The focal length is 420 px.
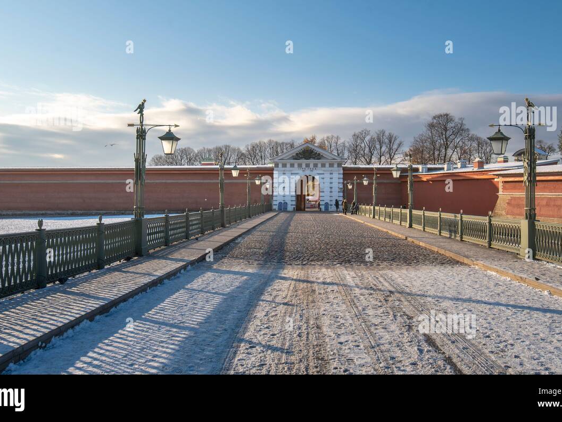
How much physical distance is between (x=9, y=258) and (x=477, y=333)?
6376mm

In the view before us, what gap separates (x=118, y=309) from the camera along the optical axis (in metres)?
5.94

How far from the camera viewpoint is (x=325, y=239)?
16.7 meters

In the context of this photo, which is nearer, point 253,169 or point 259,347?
point 259,347

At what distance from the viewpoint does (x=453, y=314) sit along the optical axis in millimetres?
5623

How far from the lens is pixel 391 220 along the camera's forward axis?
27196 millimetres

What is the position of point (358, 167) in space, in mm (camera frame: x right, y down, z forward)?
(9770, -5471, 53177)

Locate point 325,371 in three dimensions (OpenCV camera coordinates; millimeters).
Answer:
(384, 1380, 3645)

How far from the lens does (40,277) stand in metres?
6.82

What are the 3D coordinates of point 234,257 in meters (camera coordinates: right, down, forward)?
(-1.29, 1.28, 11.81)

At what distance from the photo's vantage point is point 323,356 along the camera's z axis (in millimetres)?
4031

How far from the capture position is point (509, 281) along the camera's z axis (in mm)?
8164

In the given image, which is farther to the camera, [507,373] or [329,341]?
[329,341]

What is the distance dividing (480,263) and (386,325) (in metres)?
5.89

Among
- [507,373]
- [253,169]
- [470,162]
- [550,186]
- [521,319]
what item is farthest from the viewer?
[470,162]

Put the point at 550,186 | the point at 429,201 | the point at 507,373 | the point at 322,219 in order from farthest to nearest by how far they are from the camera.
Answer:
1. the point at 429,201
2. the point at 322,219
3. the point at 550,186
4. the point at 507,373

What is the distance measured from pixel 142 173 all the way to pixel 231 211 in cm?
1372

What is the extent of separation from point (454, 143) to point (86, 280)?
2741 inches

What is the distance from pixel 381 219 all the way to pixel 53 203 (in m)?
36.7

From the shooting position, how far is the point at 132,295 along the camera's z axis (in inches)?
262

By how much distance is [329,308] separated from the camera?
5983 mm

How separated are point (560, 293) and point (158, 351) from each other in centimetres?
630

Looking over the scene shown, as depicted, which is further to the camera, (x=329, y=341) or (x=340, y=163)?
(x=340, y=163)
